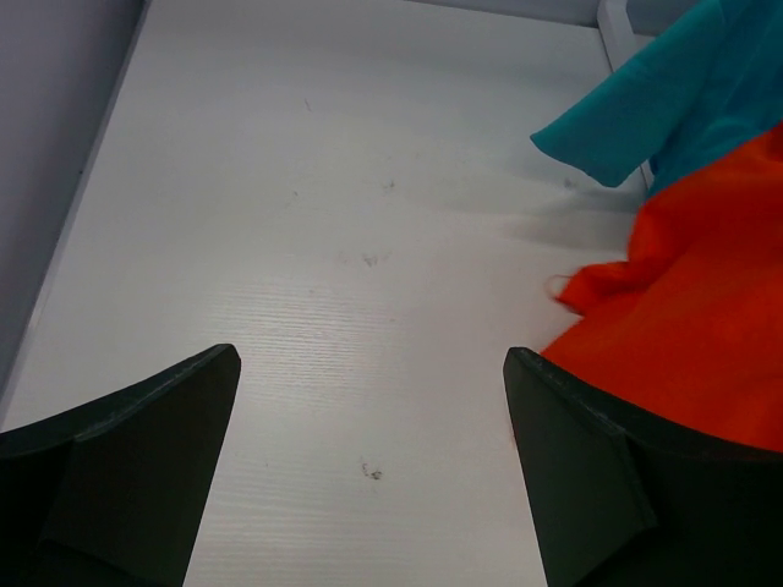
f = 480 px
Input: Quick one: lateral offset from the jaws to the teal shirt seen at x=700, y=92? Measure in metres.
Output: Maybe 0.245 m to the right.
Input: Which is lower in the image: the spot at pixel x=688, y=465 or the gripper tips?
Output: The spot at pixel x=688, y=465 is lower in the image.
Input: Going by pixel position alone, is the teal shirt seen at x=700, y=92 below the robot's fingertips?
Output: No.
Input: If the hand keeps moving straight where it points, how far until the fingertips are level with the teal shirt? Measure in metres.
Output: 0.273 m or so.
